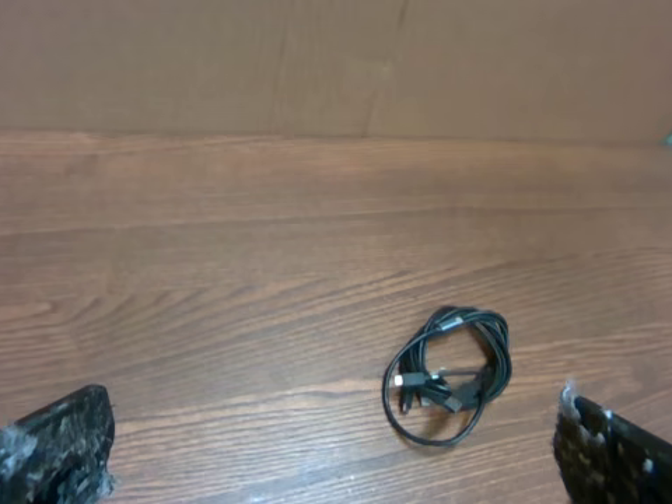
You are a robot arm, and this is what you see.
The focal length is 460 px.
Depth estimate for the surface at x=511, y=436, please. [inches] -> 17.1 inches.
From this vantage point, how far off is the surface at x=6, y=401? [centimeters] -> 35.4 centimeters.
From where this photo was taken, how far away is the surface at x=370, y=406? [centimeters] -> 42.0 centimeters.
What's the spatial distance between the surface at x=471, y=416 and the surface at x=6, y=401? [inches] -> 15.7 inches.
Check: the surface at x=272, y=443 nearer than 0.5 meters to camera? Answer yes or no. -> Yes.
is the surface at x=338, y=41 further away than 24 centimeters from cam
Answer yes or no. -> Yes.
